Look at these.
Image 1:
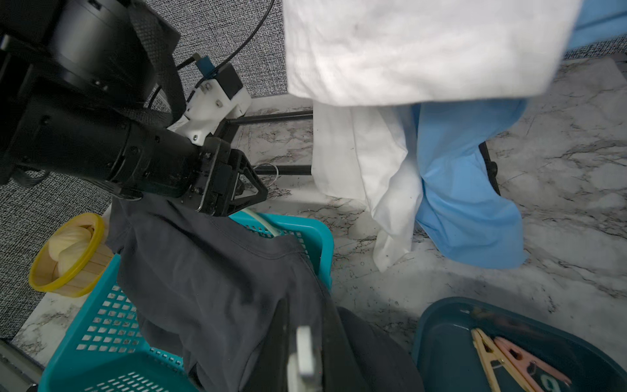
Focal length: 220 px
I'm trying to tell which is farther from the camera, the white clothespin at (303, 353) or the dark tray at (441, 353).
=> The dark tray.
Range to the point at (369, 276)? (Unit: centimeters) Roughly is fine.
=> ~33 centimeters.
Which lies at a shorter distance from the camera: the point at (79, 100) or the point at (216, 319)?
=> The point at (79, 100).
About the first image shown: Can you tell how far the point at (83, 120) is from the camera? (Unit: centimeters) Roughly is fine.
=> ~14 centimeters.
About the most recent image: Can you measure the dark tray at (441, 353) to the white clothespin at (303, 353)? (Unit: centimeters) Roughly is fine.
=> ~28 centimeters.
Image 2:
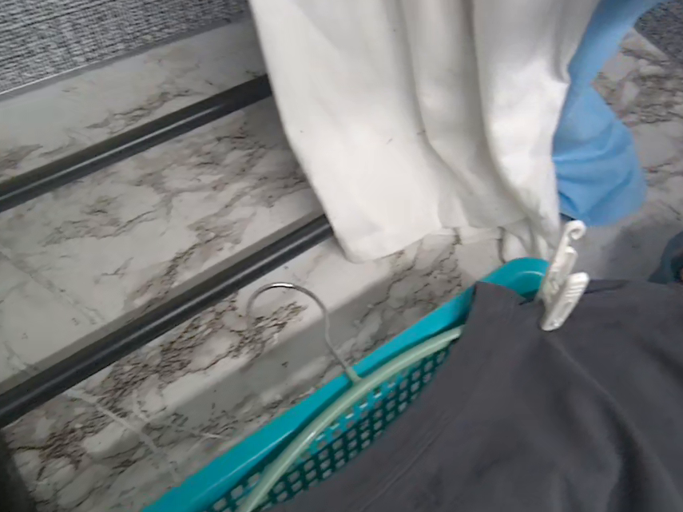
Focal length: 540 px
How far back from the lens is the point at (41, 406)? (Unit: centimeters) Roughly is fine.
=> ~38 centimeters.
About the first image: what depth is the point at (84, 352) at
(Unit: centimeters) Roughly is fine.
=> ~31 centimeters.
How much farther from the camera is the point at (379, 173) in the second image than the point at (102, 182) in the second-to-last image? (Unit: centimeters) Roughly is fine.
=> 29 centimeters.
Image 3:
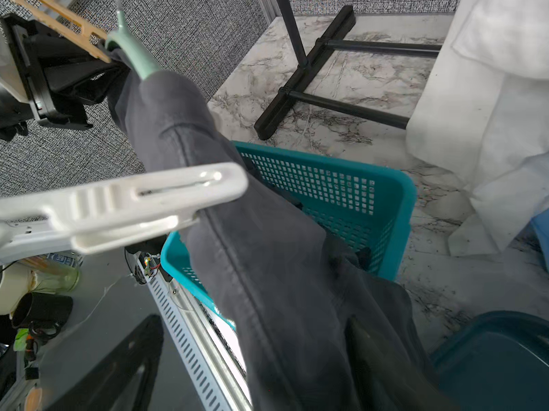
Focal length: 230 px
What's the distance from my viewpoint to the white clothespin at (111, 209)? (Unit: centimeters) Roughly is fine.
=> ~6 centimeters.
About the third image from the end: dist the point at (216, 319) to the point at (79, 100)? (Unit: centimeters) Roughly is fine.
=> ~20 centimeters.
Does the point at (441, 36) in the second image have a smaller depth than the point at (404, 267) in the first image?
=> No.
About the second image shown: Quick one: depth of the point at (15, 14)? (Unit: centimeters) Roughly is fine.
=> ~53 centimeters.
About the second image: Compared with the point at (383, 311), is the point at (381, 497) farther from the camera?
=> No.
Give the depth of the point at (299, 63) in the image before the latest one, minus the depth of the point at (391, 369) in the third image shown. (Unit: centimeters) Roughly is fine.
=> 34 centimeters.
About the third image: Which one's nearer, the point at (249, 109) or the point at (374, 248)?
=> The point at (374, 248).
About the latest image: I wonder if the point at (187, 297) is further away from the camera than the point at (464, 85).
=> Yes.
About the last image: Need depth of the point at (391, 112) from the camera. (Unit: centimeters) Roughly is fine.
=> ~47 centimeters.
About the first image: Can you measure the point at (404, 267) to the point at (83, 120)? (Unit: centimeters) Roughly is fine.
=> ~37 centimeters.
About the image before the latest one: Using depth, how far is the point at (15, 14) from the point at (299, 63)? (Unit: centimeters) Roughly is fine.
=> ~30 centimeters.
